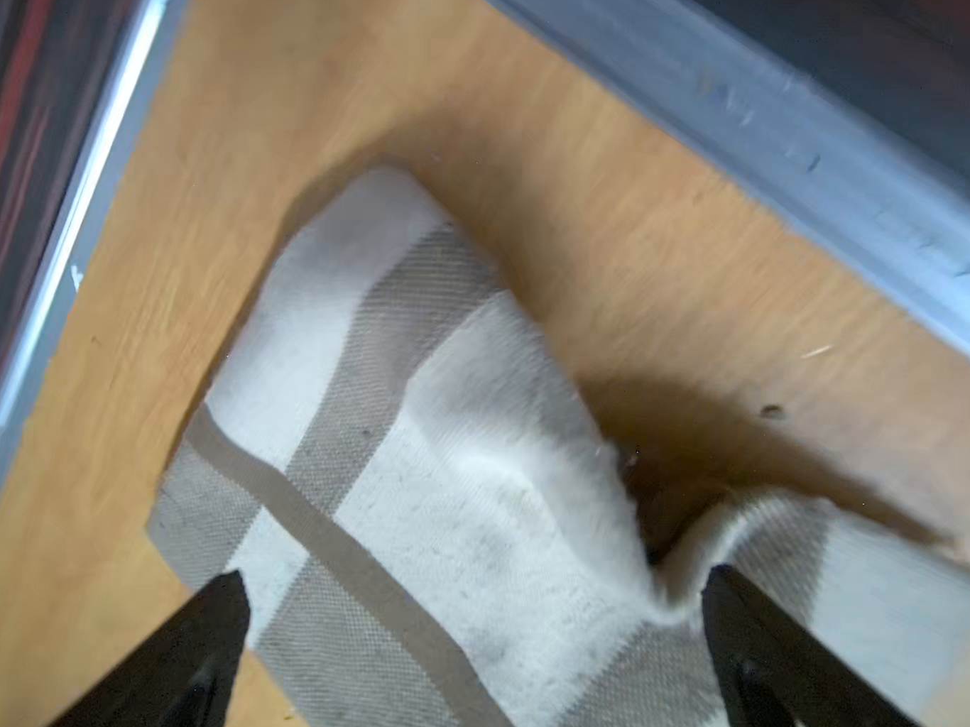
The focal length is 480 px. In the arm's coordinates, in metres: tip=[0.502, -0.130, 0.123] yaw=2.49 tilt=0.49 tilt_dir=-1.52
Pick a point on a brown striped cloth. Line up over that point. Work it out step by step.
Brown striped cloth: at (394, 471)
Spot straight below the gripper: (523, 477)
Error right in the image ~ -0.058 m
Error up in the image ~ -0.016 m
Image right, in the arm's axes = (cos(yaw), sin(yaw)) = (cos(2.49), sin(2.49)) = (-0.795, 0.606)
Image up, in the arm's axes = (-sin(yaw), cos(yaw)) = (-0.606, -0.795)
Move = error right * image right + error up * image up = -0.058 * (-0.795, 0.606) + (-0.016) * (-0.606, -0.795) = (0.056, -0.022) m
Target = tip + move = (0.502, -0.130) + (0.056, -0.022) = (0.558, -0.152) m
Distance to move = sqrt(0.056**2 + (-0.022)**2) = 0.060 m
Lined up before the move (within 0.02 m)? 0.060 >= 0.02, so no
